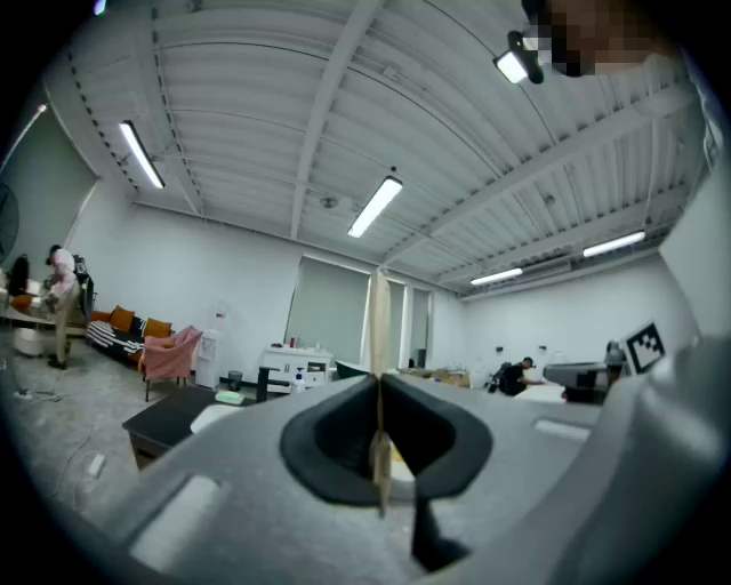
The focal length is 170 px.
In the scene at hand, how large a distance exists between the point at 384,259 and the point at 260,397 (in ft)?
10.574

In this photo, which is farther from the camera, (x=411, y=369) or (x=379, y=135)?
(x=411, y=369)

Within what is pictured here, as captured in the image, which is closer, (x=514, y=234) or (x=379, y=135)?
(x=379, y=135)

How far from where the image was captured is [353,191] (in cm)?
199.1

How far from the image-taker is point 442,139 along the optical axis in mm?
1215

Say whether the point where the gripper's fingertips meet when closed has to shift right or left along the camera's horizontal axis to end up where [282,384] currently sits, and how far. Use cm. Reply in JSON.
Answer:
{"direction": "left", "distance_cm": 42.4}

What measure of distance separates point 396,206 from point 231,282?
2.894 meters

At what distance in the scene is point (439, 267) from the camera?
3897 millimetres

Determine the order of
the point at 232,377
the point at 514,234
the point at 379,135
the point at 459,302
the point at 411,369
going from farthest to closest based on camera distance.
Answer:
the point at 459,302 > the point at 411,369 > the point at 514,234 > the point at 232,377 > the point at 379,135

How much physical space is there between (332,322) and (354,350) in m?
0.710

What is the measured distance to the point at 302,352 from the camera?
2.343m

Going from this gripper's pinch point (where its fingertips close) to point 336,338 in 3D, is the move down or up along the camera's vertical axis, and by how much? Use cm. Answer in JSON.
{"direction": "down", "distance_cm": 87.0}

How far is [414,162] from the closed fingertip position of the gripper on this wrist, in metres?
1.998

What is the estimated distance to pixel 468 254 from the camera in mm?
3107

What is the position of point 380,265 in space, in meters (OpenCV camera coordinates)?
(0.166, -0.529, 3.614)

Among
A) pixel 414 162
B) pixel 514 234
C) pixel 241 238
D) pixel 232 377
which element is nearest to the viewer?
pixel 414 162

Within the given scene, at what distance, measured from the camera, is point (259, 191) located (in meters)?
1.973

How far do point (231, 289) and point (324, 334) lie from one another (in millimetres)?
1820

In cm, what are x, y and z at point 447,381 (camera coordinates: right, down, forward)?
(124.7, 152.9, 258.8)

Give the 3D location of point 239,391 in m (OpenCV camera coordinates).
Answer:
(-2.015, 1.521, 1.996)

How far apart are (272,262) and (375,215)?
82.08 inches

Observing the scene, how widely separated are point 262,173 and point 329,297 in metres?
2.328

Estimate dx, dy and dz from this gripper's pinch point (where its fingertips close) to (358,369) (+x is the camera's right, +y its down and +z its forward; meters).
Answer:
(-0.238, 1.159, 2.388)

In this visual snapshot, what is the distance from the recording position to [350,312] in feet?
11.305

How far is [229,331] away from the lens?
225.5 centimetres

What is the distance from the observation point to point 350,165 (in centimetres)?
161.2

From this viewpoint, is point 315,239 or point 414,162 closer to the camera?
point 414,162
